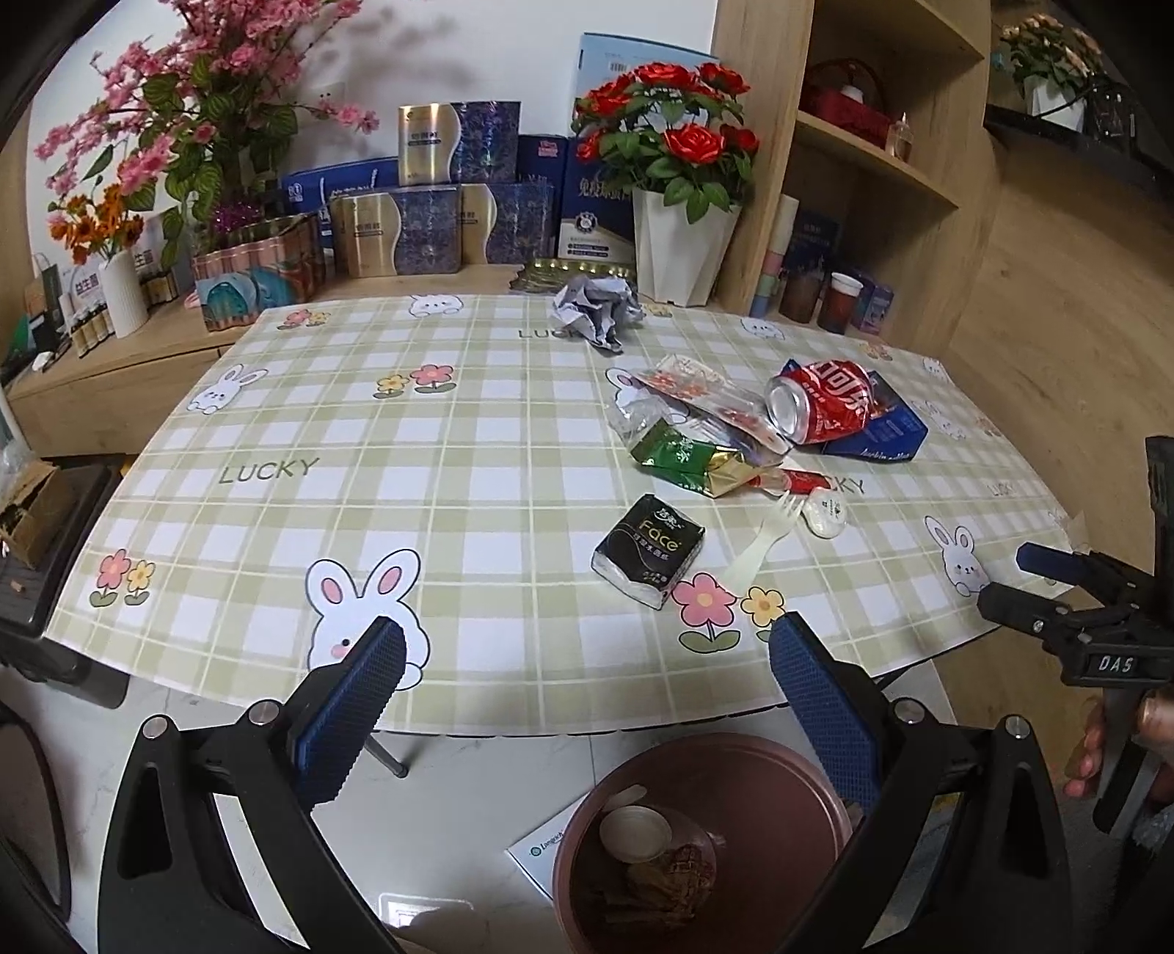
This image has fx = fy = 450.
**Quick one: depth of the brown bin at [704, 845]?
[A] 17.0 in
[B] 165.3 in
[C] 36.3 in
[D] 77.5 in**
A

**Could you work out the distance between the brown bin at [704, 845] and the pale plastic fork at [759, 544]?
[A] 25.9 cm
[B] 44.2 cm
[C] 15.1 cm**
B

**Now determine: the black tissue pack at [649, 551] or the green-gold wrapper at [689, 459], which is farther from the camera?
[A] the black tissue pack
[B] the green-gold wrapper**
B

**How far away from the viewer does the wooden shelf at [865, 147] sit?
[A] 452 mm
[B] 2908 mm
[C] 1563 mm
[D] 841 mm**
A

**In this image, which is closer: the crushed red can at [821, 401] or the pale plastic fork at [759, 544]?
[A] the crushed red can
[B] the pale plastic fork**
B

